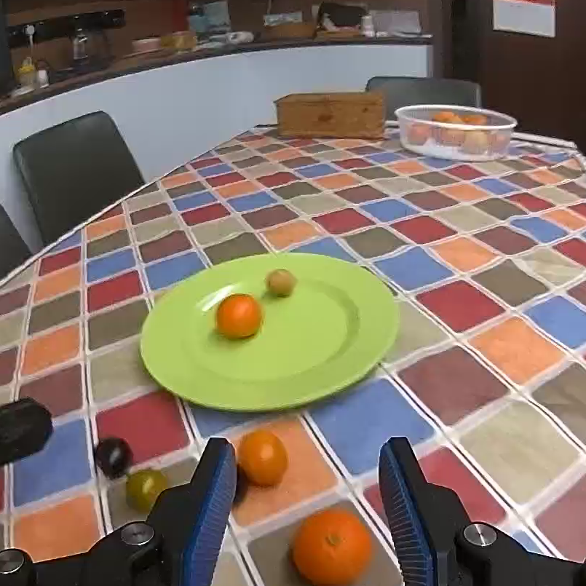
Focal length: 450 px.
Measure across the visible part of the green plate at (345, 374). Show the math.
Real span ≈ 21.6 cm
Opposite edges: (140, 332), (397, 332)
Span in pixels = 397 - 140 = 257 px
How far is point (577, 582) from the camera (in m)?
0.065
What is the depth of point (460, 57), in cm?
194.0
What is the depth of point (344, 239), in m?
0.525
